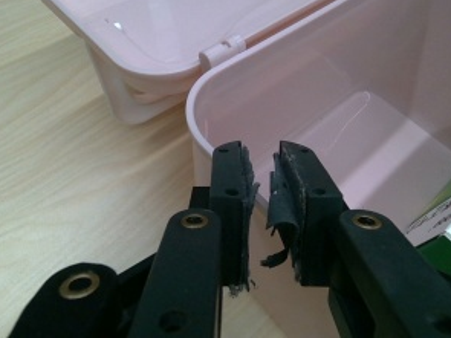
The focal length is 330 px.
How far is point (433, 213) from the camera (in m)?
0.207
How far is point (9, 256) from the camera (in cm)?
21.1
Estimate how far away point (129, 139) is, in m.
0.262
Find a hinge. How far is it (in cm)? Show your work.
Position in the image: (225, 49)
Edges: (201, 63), (243, 41)
Size in pixels = √((243 − 201)² + (63 − 41)²) = 47 px
Real size ≈ 2.0 cm
Depth = focal length × real size ÷ size in pixels = 330 × 2.0 ÷ 47 = 14.0 cm
